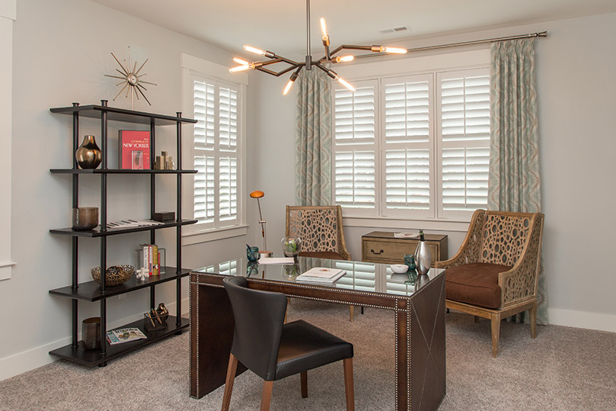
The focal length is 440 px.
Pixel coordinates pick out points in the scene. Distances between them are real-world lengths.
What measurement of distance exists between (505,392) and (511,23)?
126 inches

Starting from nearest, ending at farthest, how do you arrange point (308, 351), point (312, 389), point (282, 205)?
point (308, 351), point (312, 389), point (282, 205)

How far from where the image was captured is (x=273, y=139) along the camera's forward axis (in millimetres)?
5365

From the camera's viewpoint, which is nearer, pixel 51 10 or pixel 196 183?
pixel 51 10

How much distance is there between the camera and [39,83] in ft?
10.4

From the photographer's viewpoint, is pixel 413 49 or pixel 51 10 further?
pixel 413 49

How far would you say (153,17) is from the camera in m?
3.89

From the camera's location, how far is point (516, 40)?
4.03 metres

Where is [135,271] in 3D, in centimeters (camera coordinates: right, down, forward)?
(-145, 56, 372)

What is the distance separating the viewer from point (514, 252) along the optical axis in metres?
3.87

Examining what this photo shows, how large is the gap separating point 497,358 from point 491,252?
105cm

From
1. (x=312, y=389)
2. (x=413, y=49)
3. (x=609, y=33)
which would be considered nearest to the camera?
(x=312, y=389)

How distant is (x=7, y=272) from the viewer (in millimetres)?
2996

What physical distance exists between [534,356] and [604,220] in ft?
4.75

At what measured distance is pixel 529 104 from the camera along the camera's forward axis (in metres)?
4.02

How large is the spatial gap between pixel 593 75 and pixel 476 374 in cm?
279

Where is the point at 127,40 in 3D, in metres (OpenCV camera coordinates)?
(-1.57, -1.43, 3.82)

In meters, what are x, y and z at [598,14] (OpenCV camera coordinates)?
(2.52, -1.65, 3.79)

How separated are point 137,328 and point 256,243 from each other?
6.44 feet

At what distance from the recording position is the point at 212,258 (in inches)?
189

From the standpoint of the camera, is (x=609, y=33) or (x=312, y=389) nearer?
(x=312, y=389)

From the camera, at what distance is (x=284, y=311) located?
6.47 feet

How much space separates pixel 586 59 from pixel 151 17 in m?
3.86
